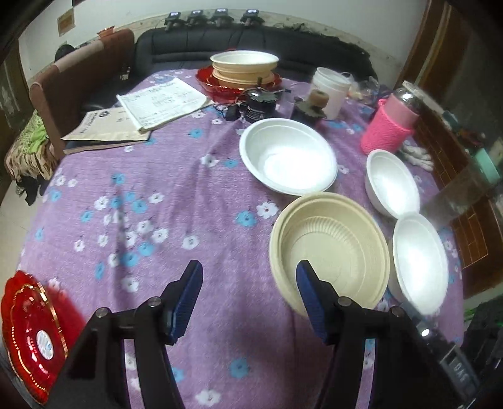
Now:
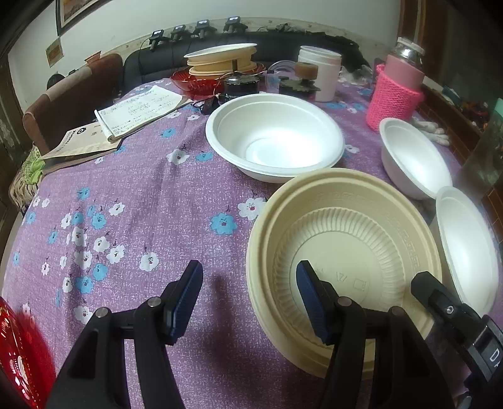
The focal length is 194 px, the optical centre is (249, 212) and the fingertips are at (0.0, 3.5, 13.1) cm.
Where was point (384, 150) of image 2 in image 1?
[367, 177]
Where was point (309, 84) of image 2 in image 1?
[319, 110]
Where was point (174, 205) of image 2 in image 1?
[208, 201]
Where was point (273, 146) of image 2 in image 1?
[284, 163]
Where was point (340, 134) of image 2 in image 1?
[336, 163]
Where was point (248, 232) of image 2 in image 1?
[263, 227]
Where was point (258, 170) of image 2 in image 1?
[274, 187]
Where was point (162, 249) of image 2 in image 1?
[201, 234]
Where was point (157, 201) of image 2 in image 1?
[194, 196]
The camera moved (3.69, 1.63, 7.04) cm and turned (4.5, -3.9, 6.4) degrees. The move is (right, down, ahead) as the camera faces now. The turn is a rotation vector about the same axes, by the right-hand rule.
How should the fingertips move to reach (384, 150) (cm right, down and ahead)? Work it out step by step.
Same point in image 1: (367, 177)
Lens distortion: too large to triangulate
Depth ≈ 18.1 cm
Right of the camera ≈ 16.2 cm
Down from the camera ≈ -7.4 cm
From the fingertips = (right, down, depth) − fingertips = (16.2, -7.4, 18.1) − (0.0, 3.5, 13.1) = (16.2, -10.9, 5.0) cm
Between the fingers? no
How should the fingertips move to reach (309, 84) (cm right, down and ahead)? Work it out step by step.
Same point in image 1: (319, 110)
Lens distortion: too large to triangulate
Depth ≈ 23.5 cm
Right of the camera ≈ 9.2 cm
Down from the camera ≈ -19.3 cm
From the fingertips = (right, down, depth) − fingertips = (9.2, -19.3, 23.5) − (0.0, 3.5, 13.1) = (9.2, -22.8, 10.4) cm
Between the fingers? no
